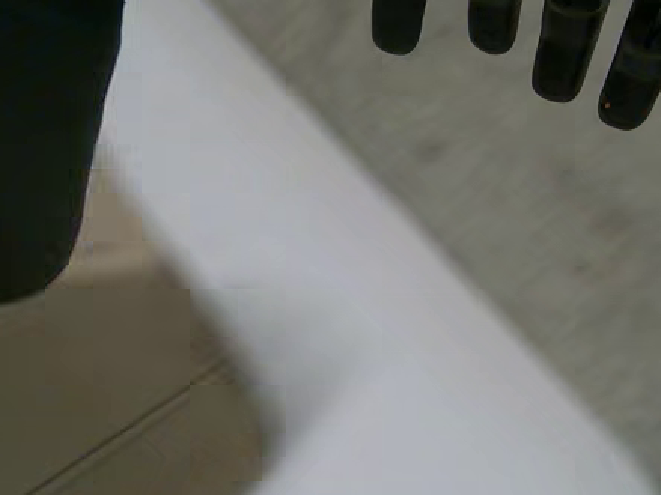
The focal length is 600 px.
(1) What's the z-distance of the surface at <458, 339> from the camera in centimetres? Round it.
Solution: Roughly 52cm.
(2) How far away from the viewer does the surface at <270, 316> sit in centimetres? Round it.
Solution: I'd say 35cm.
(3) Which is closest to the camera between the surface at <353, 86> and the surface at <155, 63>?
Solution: The surface at <155, 63> is the nearer one.
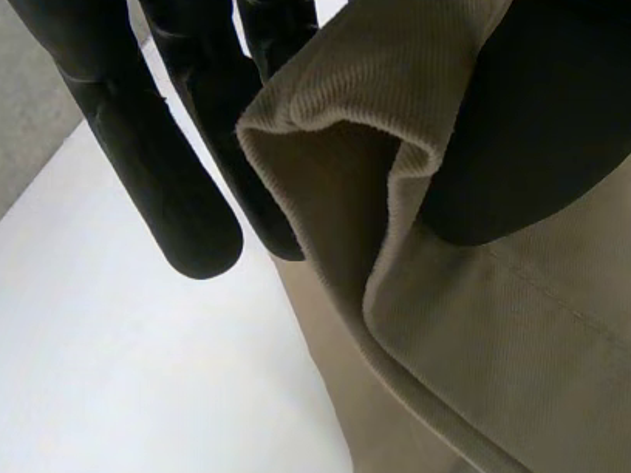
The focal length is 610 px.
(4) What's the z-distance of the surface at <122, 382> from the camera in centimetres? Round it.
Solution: Roughly 36cm.
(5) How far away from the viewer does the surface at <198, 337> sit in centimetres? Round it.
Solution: I'd say 35cm.
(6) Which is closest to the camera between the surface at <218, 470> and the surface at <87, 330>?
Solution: The surface at <218, 470> is the nearer one.
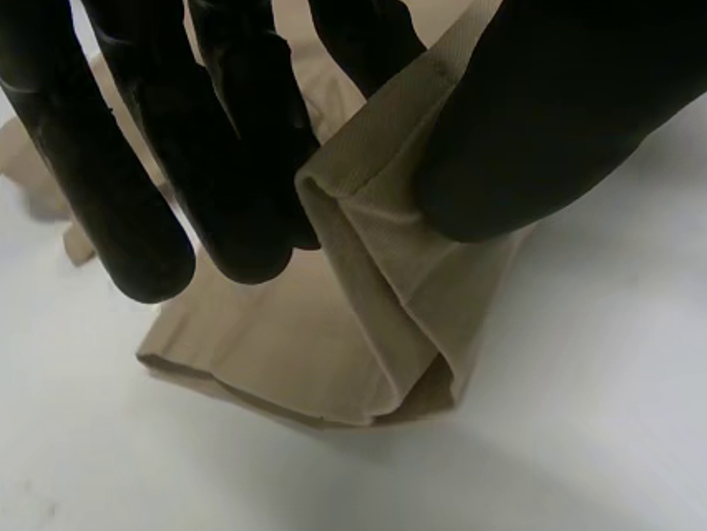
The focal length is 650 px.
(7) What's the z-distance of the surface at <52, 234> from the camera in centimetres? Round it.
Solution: Roughly 41cm.
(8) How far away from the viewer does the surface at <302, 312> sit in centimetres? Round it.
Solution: I'd say 28cm.
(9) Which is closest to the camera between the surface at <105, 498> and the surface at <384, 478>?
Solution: The surface at <384, 478> is the nearer one.
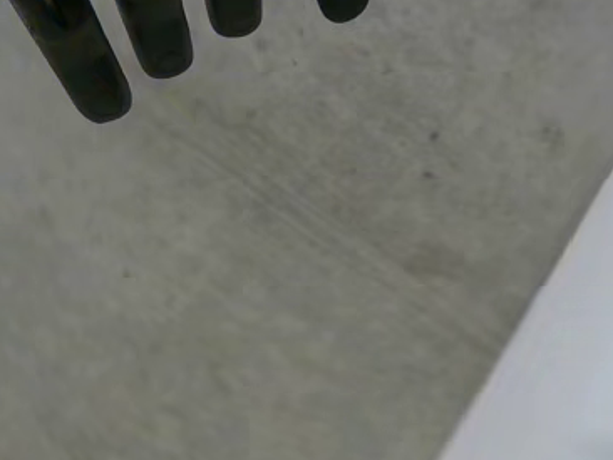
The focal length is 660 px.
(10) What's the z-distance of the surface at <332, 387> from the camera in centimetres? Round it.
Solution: Roughly 58cm.
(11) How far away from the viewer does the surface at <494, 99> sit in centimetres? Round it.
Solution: I'd say 65cm.
